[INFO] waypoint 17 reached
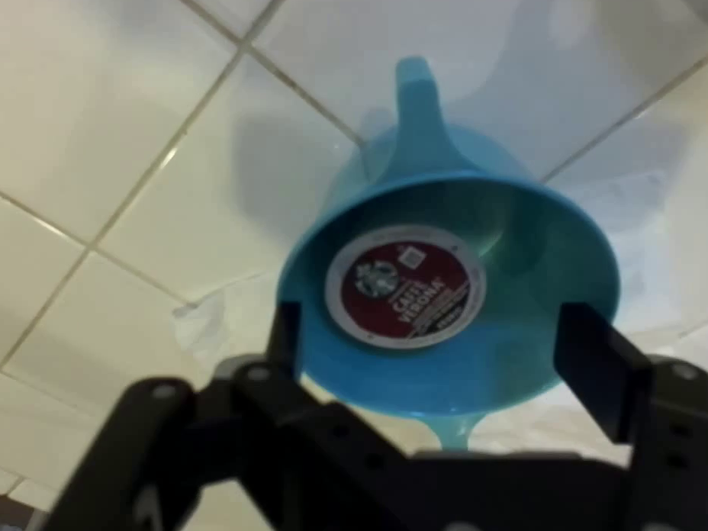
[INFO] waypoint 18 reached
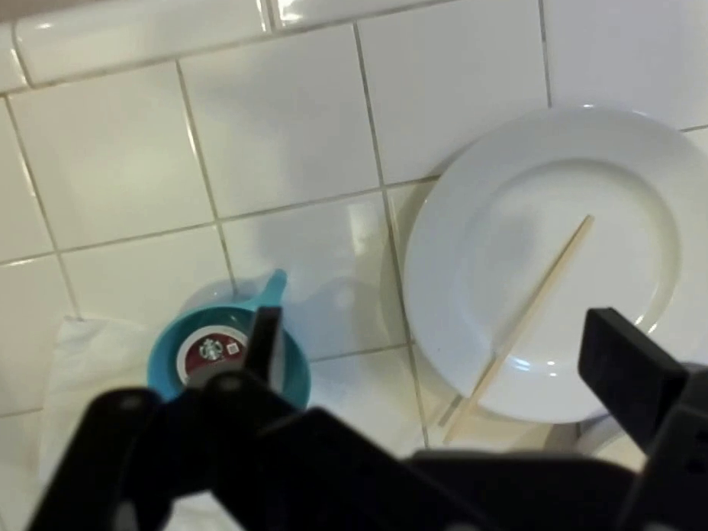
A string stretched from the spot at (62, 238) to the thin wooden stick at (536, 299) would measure 31.9 cm.
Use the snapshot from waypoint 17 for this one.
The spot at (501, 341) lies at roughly 19.8 cm from the camera.
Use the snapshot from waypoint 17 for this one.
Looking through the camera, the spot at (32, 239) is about 23.1 cm away.
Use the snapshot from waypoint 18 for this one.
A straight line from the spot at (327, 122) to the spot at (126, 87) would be 12.6 cm long.
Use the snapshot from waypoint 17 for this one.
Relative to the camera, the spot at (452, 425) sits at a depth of 19.3 cm.
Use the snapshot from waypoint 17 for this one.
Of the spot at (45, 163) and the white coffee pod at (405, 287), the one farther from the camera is the spot at (45, 163).
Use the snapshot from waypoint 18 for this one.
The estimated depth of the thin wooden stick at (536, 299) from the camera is 38.0 cm.
